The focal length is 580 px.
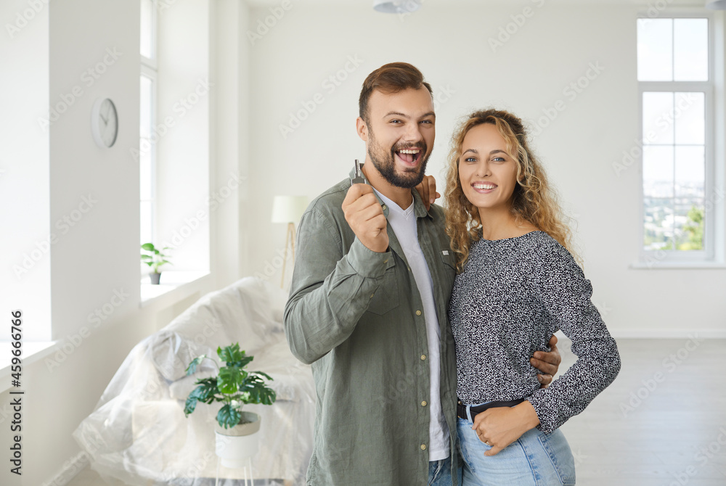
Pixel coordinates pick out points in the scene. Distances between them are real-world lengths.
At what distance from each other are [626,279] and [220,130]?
4.44m

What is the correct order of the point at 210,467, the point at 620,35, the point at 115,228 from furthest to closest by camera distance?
the point at 620,35
the point at 115,228
the point at 210,467

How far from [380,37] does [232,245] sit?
8.69 feet

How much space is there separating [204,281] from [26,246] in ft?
8.73

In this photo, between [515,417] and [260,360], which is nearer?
[515,417]

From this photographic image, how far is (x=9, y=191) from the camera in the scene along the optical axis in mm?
2623

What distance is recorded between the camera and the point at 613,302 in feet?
20.0

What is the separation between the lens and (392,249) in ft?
4.24

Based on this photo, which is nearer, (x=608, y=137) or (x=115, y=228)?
(x=115, y=228)

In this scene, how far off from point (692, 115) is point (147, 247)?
565 cm

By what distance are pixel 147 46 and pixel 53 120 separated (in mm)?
2765

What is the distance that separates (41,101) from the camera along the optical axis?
103 inches

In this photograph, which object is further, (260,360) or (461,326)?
(260,360)

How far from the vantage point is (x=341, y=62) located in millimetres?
6086

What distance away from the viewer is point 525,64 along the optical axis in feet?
19.9

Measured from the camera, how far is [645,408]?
4.04 m

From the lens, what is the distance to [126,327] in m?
3.56

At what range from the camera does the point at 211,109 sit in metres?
5.49

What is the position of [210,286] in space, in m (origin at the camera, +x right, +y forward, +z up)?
(-1.45, 5.50, -0.42)

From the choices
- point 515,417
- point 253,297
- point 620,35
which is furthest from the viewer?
point 620,35

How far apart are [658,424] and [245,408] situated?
8.86ft

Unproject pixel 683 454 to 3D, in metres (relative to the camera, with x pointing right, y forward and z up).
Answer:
(1.82, 3.29, -1.20)

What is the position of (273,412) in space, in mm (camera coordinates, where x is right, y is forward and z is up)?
(-410, 2650, -776)
